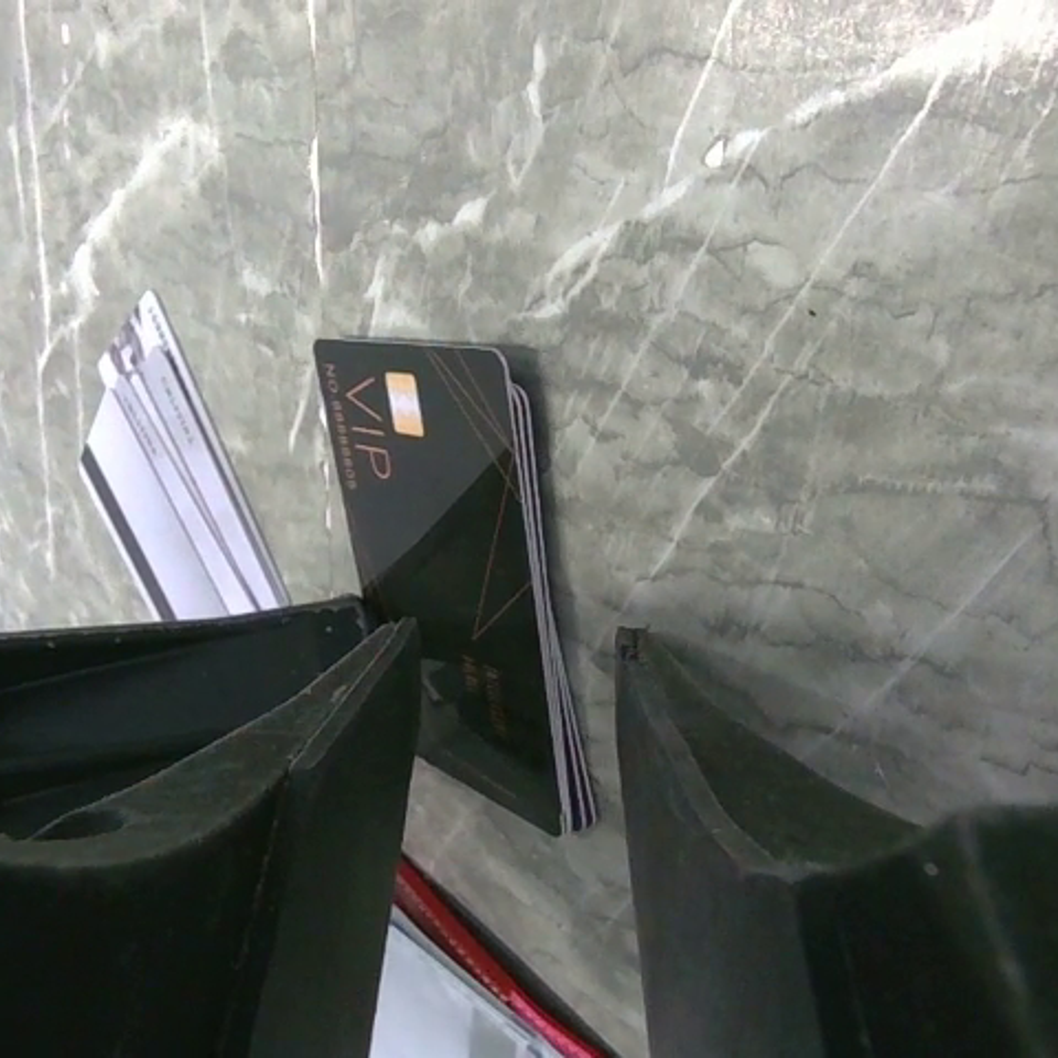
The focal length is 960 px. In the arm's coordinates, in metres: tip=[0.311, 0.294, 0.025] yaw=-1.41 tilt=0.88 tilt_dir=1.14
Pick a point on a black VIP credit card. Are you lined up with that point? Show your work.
Black VIP credit card: pixel (426, 406)
Where the gripper would land if it went straight down: (581, 610)
Gap right in the picture: about -0.033 m
Gap up in the picture: about 0.030 m
Picture right, in the arm's axes = (cos(yaw), sin(yaw)) = (cos(-1.41), sin(-1.41)) = (0.160, -0.987)
Picture up, in the arm's axes = (-sin(yaw), cos(yaw)) = (0.987, 0.160)
Move = gap right * picture right + gap up * picture up = -0.033 * (0.160, -0.987) + 0.030 * (0.987, 0.160) = (0.024, 0.037) m
Goal = tip + move = (0.311, 0.294) + (0.024, 0.037) = (0.335, 0.331) m
Distance to move = sqrt(0.024^2 + 0.037^2) = 0.044 m
Lined up (within 0.02 m)? 0.044 >= 0.02, so no
